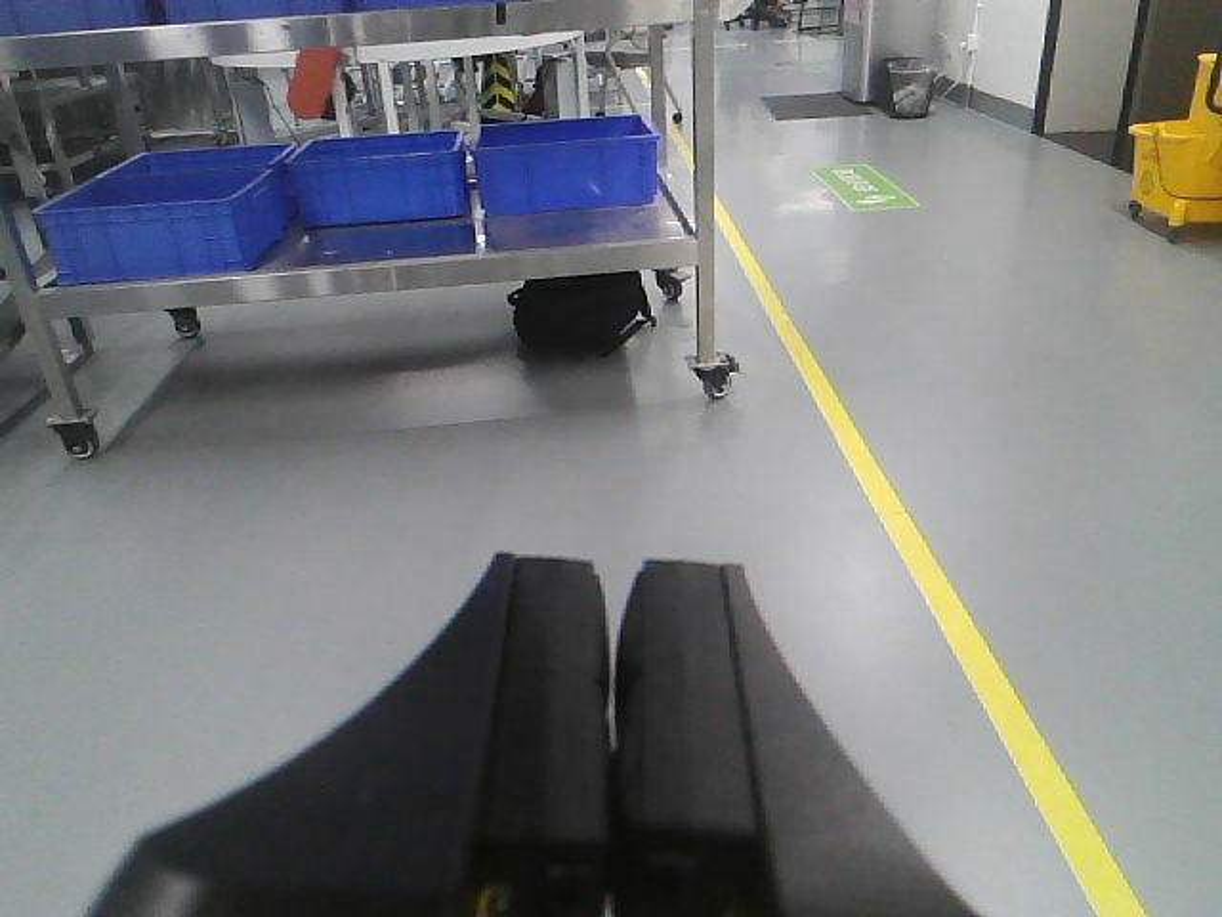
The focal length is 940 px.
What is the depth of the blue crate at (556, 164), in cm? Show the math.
True size ≈ 43.6 cm
Opposite edges: (477, 171), (658, 157)
Size in pixels = sqrt((658 - 477)^2 + (171 - 157)^2) = 182 px
Depth = focal length * true size / size in pixels = 940 * 43.6 / 182 = 225.2 cm
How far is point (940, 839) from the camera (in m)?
1.123
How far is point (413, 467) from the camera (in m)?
1.961
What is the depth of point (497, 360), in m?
2.423
